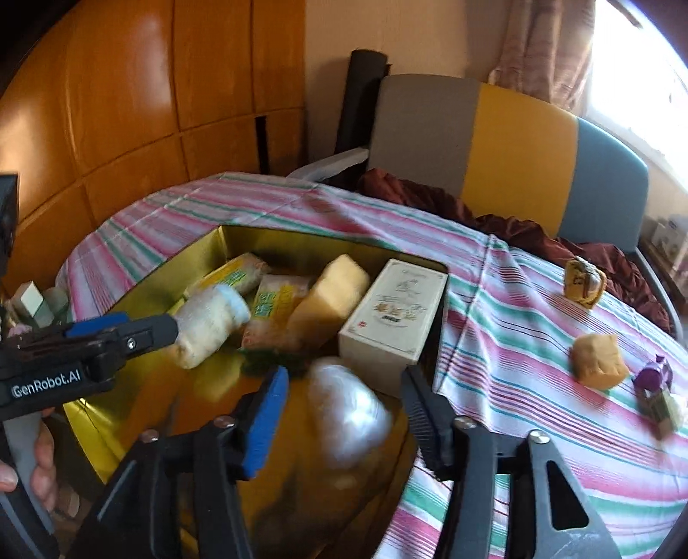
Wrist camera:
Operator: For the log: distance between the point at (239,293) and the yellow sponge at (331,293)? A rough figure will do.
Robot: approx 12 centimeters
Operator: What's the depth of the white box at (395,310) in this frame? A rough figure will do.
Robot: 18 centimeters, roughly.
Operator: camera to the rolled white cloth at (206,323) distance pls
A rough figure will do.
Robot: 18 centimeters or so.
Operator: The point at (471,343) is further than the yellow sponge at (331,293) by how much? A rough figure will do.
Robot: Around 3 centimeters deeper.
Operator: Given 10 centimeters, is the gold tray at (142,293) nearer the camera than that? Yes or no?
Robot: No
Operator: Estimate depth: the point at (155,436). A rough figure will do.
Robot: Approximately 6 centimeters.
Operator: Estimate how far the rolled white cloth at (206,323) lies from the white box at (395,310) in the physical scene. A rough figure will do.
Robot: About 14 centimeters, straight-line.
